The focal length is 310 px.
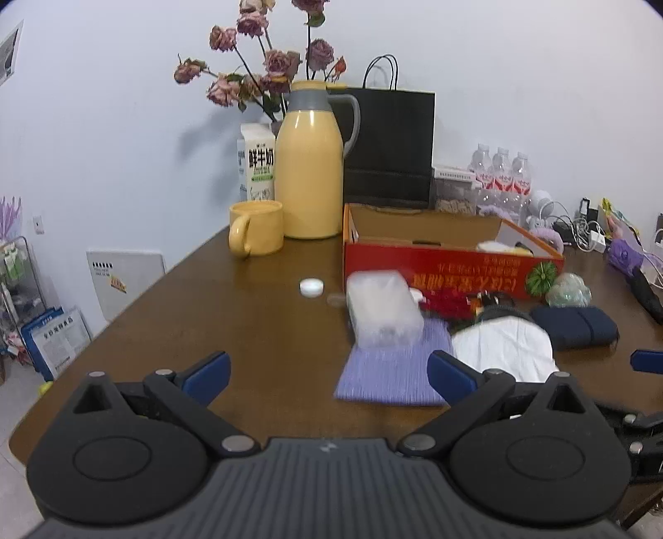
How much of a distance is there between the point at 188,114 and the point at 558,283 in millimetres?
989

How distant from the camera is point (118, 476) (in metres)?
0.039

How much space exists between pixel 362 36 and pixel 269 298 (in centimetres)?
72.8

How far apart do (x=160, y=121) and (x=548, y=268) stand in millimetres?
1054

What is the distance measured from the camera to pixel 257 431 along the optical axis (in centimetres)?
20.6

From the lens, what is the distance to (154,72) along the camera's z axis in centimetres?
70.3

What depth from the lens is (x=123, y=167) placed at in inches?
33.15

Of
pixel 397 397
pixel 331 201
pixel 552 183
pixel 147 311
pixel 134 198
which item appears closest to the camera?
pixel 397 397

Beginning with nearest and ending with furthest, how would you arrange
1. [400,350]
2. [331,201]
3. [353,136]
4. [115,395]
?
1. [115,395]
2. [400,350]
3. [353,136]
4. [331,201]

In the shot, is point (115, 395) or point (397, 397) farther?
point (397, 397)

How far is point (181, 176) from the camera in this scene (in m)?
0.846

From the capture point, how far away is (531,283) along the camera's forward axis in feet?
1.233

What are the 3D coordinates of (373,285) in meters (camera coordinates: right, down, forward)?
(0.046, 0.009, 0.320)

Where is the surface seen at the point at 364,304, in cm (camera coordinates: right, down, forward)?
(3.4, 2.6, 29.8)

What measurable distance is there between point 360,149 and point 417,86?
10.31 inches

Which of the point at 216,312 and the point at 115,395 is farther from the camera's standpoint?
the point at 216,312

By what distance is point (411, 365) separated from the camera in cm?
26.1

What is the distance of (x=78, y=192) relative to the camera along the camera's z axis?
2.918 ft

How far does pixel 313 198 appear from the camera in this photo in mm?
575

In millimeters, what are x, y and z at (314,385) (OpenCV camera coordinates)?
(-13, 93, 255)

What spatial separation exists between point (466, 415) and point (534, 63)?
100.9 cm

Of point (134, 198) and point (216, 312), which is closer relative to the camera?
point (216, 312)

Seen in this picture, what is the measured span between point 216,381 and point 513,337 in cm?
23.9
